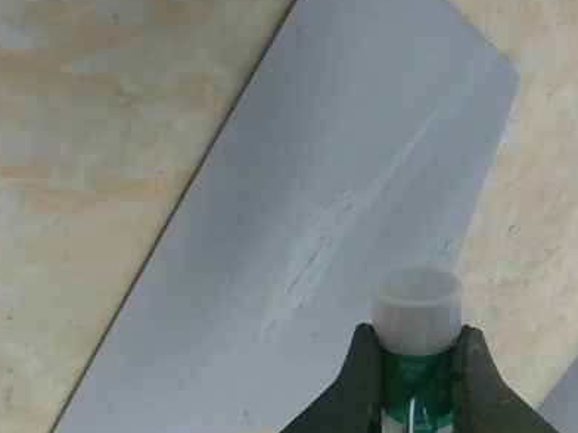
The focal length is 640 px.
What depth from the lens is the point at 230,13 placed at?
0.193 meters

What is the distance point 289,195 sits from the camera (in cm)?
24.7

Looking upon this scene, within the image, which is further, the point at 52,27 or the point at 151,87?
the point at 151,87

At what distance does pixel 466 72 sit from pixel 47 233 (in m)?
0.171

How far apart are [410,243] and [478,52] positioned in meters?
0.101

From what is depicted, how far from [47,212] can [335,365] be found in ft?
0.631

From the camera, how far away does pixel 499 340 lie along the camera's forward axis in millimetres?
483

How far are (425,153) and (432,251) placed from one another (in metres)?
0.073

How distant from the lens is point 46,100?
17.9cm

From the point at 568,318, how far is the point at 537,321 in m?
0.075

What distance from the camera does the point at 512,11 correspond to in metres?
0.263

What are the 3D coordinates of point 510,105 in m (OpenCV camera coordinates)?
(0.108, -0.055, 0.301)

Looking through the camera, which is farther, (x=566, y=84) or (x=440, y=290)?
(x=566, y=84)

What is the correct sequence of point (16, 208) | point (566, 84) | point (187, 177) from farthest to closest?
point (566, 84)
point (187, 177)
point (16, 208)

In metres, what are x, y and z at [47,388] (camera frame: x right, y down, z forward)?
(-0.081, 0.059, 0.236)

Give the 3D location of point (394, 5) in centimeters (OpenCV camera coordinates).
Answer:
(3.7, -7.4, 22.4)

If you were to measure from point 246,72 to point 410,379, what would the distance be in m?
0.118

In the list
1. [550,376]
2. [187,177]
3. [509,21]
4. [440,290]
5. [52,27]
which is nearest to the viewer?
[440,290]

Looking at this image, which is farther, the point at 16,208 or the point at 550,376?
the point at 550,376

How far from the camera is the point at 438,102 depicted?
267mm

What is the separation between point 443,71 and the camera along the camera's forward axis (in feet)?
0.848

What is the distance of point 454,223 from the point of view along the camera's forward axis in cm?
33.4

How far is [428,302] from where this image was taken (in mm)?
125
